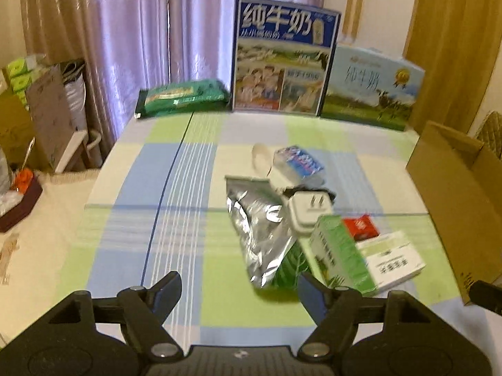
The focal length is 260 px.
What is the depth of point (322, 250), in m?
0.301
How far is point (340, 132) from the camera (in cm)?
56.1
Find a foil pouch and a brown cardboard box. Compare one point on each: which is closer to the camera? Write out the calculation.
Foil pouch: pixel (276, 260), depth: about 27.8 cm
Brown cardboard box: pixel (456, 190), depth: about 31.8 cm
Comparison: 27.8 < 31.8
Closer: foil pouch
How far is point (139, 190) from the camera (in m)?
0.391
